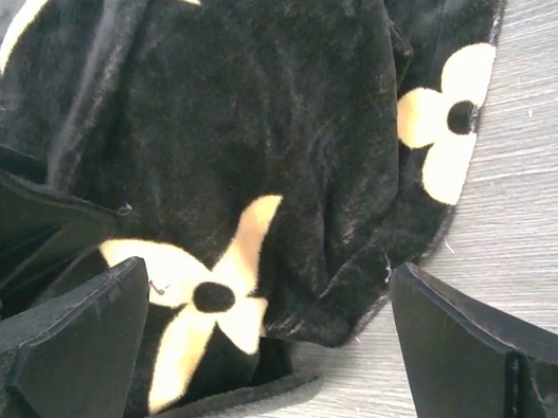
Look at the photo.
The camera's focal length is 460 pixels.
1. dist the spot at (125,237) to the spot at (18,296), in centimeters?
The distance is about 6.3 centimeters.
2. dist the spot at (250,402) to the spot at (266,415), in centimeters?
The distance is about 8.6 centimeters.
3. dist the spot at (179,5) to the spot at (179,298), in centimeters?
The distance is about 16.3 centimeters.
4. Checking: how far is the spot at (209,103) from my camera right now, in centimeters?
I'd say 24.9 centimeters.
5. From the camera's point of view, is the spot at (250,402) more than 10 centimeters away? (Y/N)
Y.
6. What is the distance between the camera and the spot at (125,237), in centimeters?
The camera is 24.4 centimeters from the spot at (125,237).
